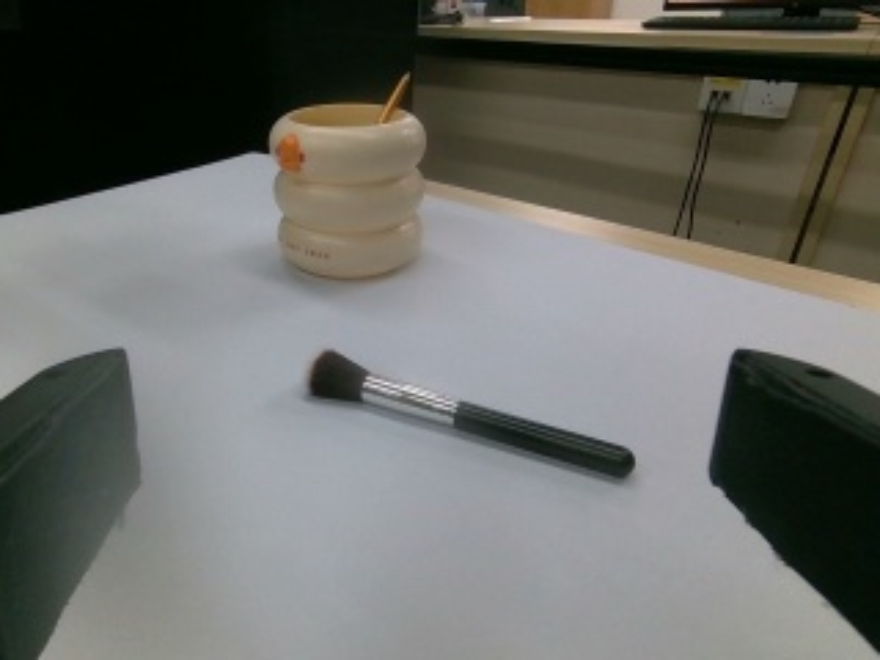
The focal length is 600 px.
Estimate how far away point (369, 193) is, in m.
0.369
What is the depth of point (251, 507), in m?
0.229
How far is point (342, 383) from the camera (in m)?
0.281
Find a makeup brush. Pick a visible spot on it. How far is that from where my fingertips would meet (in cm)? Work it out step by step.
Where the fingertips would meet: pixel (418, 363), depth ≈ 11.2 cm
Makeup brush: pixel (345, 380), depth ≈ 28.0 cm
Forward = object depth - fingertip depth = 28.0 - 11.2 = 16.8 cm
Right of the fingertips ≈ -2.1 cm
Down from the fingertips ≈ 1.8 cm
Total distance = √(forward² + right² + down²) = √(16.8² + (-2.1)² + 1.8²) = 17.0 cm
